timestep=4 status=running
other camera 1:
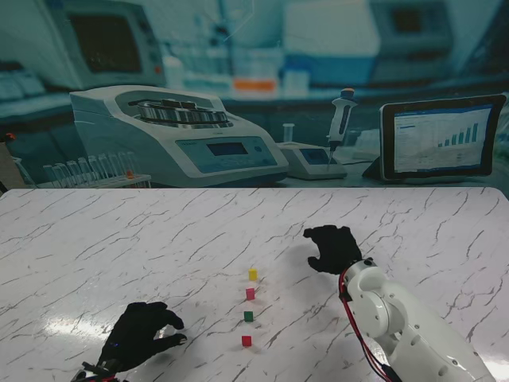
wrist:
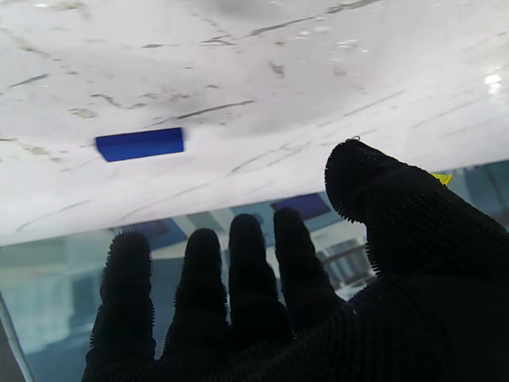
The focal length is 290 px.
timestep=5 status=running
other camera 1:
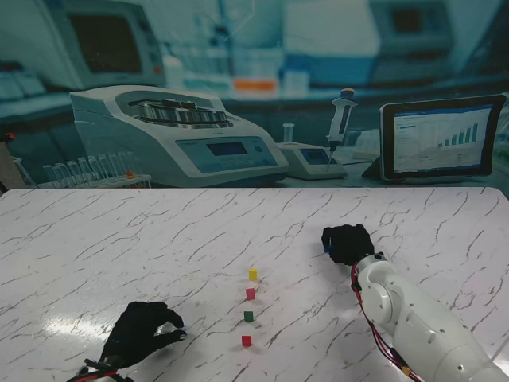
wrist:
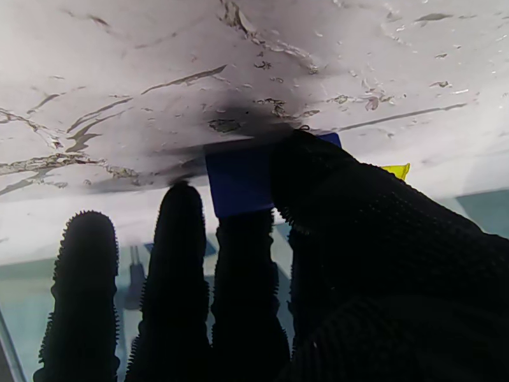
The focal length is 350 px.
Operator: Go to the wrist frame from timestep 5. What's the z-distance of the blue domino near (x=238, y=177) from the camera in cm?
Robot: 9.6
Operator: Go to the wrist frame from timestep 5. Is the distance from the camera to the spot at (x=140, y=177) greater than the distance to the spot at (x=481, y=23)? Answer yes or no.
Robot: yes
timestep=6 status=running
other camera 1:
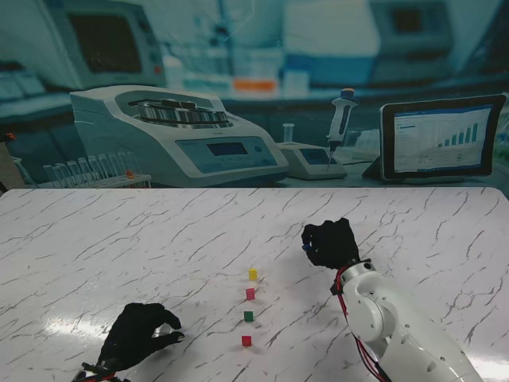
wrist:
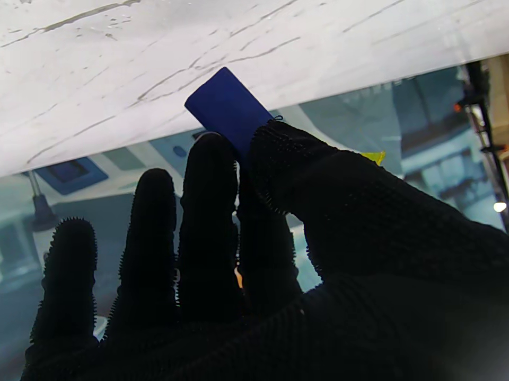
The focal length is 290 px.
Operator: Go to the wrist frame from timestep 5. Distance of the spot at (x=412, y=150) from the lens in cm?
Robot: 12.8
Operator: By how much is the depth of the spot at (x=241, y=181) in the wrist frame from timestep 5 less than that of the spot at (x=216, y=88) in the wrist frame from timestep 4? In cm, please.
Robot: 3.5
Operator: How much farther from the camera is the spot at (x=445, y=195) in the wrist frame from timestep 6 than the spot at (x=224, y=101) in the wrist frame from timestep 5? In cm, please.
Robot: 78.7
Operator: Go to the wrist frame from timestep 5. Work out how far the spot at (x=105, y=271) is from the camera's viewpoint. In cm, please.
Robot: 10.6
